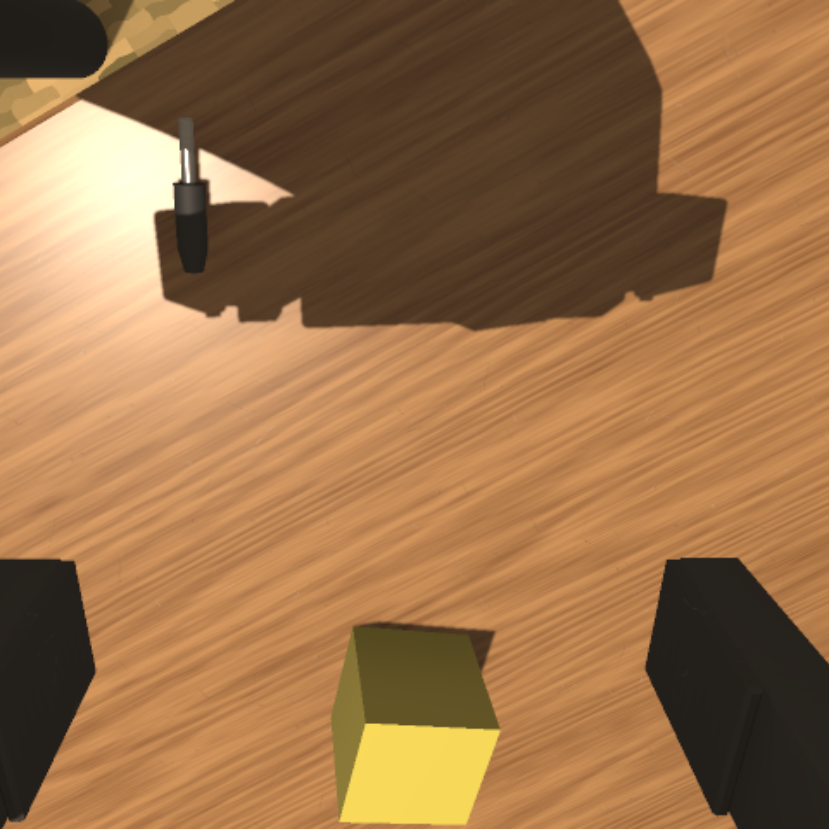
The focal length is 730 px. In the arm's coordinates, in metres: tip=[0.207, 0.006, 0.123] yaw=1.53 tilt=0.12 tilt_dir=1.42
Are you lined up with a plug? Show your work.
Plug: at (190, 206)
Spot straight below the gripper: (323, 326)
Gap right in the picture ≈ -0.038 m
Gap up in the picture ≈ 0.040 m
Picture right, in the arm's axes = (cos(yaw), sin(yaw)) = (cos(1.53), sin(1.53)) = (0.041, 0.999)
Picture up, in the arm's axes = (-sin(yaw), cos(yaw)) = (-0.999, 0.041)
Move = gap right × picture right + gap up × picture up = -0.038 × (0.041, 0.999) + 0.040 × (-0.999, 0.041) = (-0.042, -0.036) m
Goal = tip + move = (0.207, 0.006) + (-0.042, -0.036) = (0.165, -0.030) m
Length of the move = √((-0.042)² + (-0.036)²) = 0.055 m
Lined up (within 0.02 m)? 0.055 ≥ 0.02, so no
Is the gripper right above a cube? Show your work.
Cube: at (410, 727)
Spot straight below the gripper: (323, 326)
Gap right in the picture ≈ 0.024 m
Gap up in the picture ≈ -0.130 m
Picture right, in the arm's axes = (cos(yaw), sin(yaw)) = (cos(1.53), sin(1.53)) = (0.041, 0.999)
Picture up, in the arm's axes = (-sin(yaw), cos(yaw)) = (-0.999, 0.041)
Move = gap right × picture right + gap up × picture up = 0.024 × (0.041, 0.999) + (-0.130) × (-0.999, 0.041) = (0.131, 0.019) m
Goal = tip + move = (0.207, 0.006) + (0.131, 0.019) = (0.338, 0.025) m
Length of the move = √(0.131² + 0.019²) = 0.132 m
Lined up (within 0.02 m)? 0.132 ≥ 0.02, so no
